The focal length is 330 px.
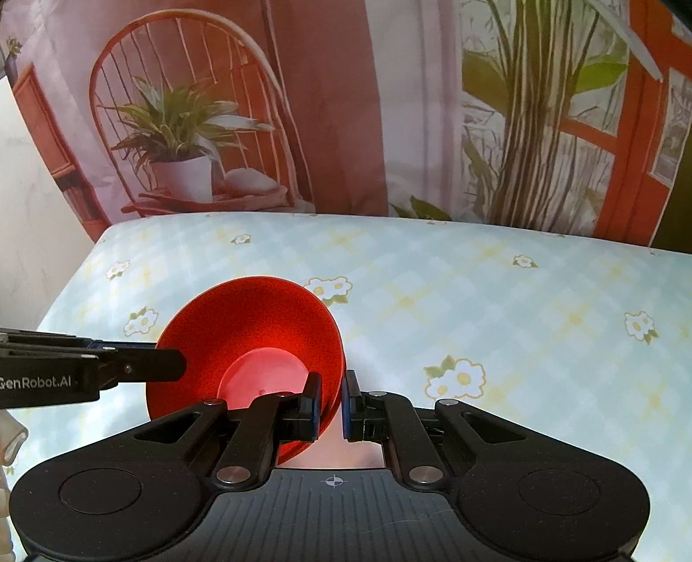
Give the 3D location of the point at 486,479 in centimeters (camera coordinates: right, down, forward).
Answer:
(2.8, 3.9, 5.2)

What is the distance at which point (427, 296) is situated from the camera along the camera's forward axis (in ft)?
0.914

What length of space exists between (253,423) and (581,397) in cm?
23.8

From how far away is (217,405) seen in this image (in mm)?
80

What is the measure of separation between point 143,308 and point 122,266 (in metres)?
0.122

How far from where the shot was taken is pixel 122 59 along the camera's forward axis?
32.8 centimetres

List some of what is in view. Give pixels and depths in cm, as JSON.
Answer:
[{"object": "red bowl", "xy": [249, 328], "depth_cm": 19.5}]

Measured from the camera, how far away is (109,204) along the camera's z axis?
0.598 meters

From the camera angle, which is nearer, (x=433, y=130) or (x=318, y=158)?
(x=433, y=130)

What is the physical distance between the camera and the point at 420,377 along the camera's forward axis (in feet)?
0.746

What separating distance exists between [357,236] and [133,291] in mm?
279

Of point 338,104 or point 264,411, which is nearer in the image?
point 264,411

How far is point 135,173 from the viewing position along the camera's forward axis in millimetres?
513

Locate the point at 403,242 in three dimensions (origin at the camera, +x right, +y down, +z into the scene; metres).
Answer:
(0.059, -0.040, 0.336)

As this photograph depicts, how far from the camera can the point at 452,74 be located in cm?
28.4

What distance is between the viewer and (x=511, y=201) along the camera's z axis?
37.2cm

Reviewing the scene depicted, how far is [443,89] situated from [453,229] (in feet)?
0.519

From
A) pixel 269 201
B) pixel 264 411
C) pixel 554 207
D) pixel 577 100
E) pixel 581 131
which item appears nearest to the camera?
pixel 264 411
